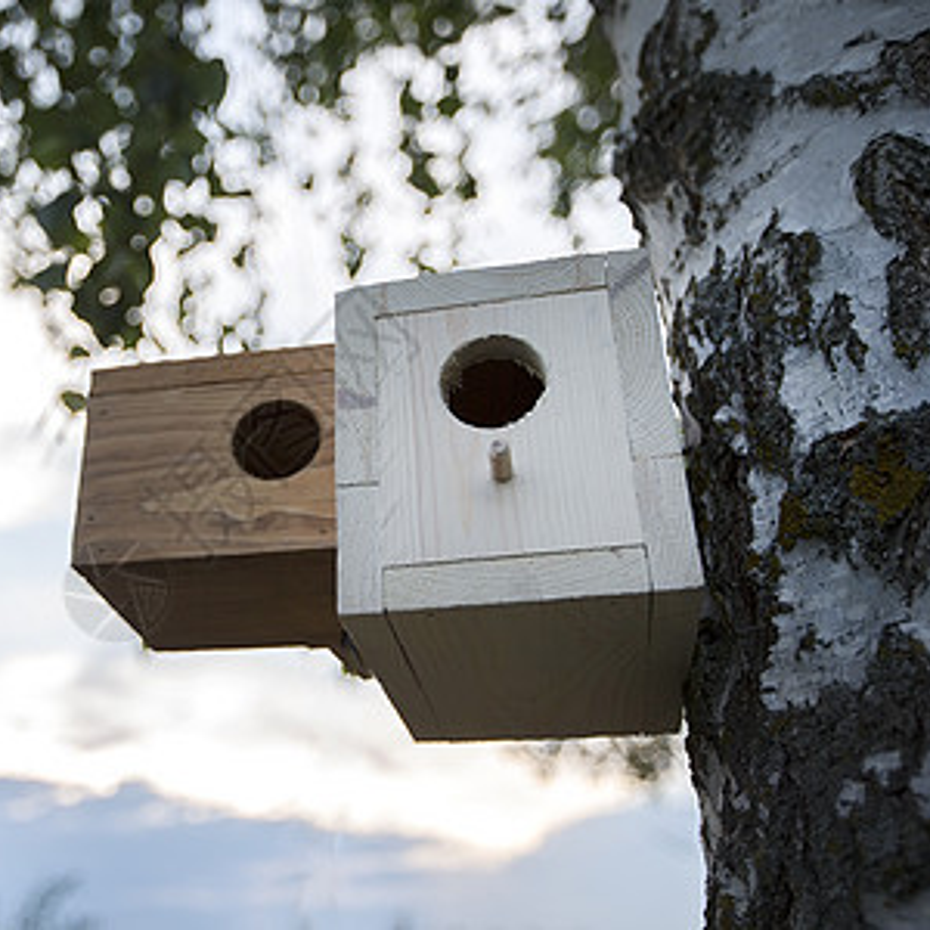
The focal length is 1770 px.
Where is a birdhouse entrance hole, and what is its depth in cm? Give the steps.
Pixel: (491, 382)
Endpoints: (441, 395), (540, 367)
Size in pixels = sqrt((540 - 441)**2 + (395 - 367)**2) = 103 px
Real size ~ 5.3 cm
Depth = focal length * real size / size in pixels = 1770 * 5.3 / 103 = 91.1 cm
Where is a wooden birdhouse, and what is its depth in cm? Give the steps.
Pixel: (516, 500)
Endpoints: (485, 271), (547, 736)
Size in pixels = sqrt((547 - 485)**2 + (736 - 271)**2) = 469 px
Real size ~ 20.0 cm
Depth = focal length * real size / size in pixels = 1770 * 20.0 / 469 = 75.5 cm
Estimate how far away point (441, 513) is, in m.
0.741
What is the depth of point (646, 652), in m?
0.736
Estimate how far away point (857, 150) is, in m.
0.710
